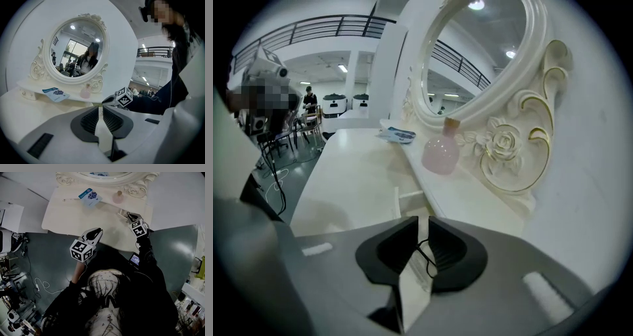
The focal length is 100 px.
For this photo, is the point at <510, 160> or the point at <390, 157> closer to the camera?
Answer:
point at <510, 160>
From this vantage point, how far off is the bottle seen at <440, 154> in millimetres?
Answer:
186
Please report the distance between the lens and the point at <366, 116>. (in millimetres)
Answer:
1060
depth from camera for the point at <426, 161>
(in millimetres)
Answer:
208
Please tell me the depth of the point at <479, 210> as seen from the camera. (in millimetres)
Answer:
143
